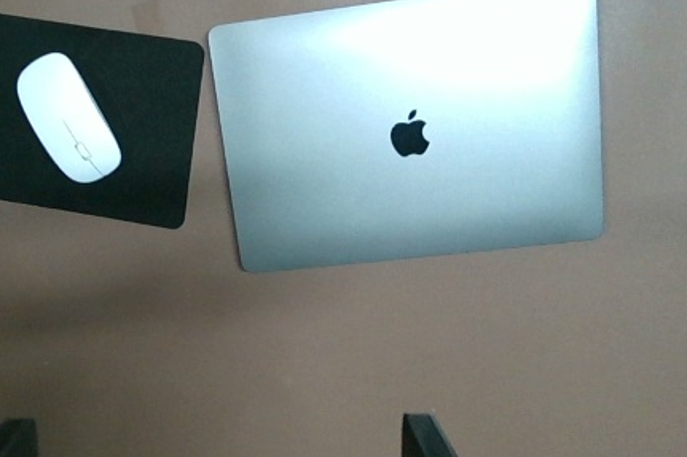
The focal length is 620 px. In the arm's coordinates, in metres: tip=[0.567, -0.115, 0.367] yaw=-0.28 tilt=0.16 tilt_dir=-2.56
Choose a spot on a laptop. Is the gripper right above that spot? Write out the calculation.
Laptop: pixel (410, 126)
Going straight down, the gripper lands at: (295, 178)
Gap right in the image ≈ 0.094 m
Gap up in the image ≈ 0.044 m
Image right, in the arm's axes = (cos(yaw), sin(yaw)) = (cos(-0.28), sin(-0.28)) = (0.961, -0.276)
Image up, in the arm's axes = (-sin(yaw), cos(yaw)) = (0.276, 0.961)
Move = gap right · image right + gap up · image up = 0.094 · (0.961, -0.276) + 0.044 · (0.276, 0.961) = (0.102, 0.016) m
Goal = tip + move = (0.567, -0.115) + (0.102, 0.016) = (0.669, -0.099) m
Distance to move = √(0.102² + 0.016²) = 0.103 m
Lined up (within 0.02 m)? 0.103 ≥ 0.02, so no
